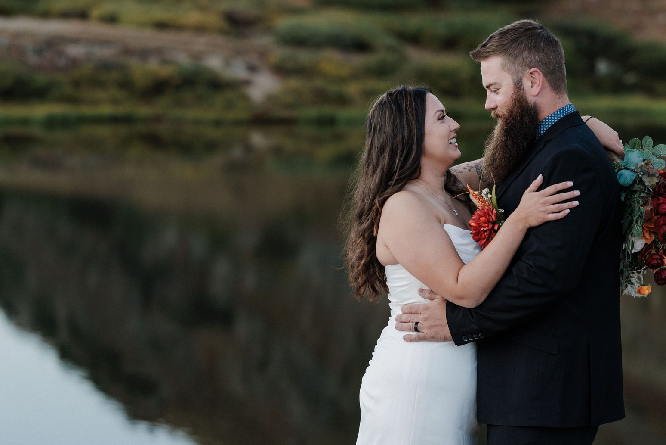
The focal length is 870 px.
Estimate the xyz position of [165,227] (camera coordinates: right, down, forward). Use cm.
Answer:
(-183, 5, 951)

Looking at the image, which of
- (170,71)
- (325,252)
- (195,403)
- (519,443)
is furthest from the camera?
(170,71)

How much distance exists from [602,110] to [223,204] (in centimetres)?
1420

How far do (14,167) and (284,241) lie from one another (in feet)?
18.9

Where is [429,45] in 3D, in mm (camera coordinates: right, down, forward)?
(2941, -5386, 26449)

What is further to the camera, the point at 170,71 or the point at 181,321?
the point at 170,71

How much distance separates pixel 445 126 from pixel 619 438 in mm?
2740

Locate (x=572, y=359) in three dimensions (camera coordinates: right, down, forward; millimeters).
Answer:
(622, 355, 2273)

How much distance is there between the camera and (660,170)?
2357mm

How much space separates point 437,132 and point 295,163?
441 inches

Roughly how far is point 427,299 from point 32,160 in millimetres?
12164

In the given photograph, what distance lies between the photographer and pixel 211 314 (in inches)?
268

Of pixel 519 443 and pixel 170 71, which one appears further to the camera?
pixel 170 71

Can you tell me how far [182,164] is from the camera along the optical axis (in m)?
13.4

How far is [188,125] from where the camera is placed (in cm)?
1897

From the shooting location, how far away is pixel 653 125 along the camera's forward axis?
19.8 meters

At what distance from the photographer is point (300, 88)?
21430mm

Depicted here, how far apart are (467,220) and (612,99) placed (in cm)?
2282

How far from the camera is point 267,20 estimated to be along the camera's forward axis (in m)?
26.0

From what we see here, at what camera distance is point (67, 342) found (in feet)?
20.5

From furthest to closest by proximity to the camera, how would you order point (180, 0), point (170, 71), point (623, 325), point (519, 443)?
1. point (180, 0)
2. point (170, 71)
3. point (623, 325)
4. point (519, 443)

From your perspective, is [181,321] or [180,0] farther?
[180,0]

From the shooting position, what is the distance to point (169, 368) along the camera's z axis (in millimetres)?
5716
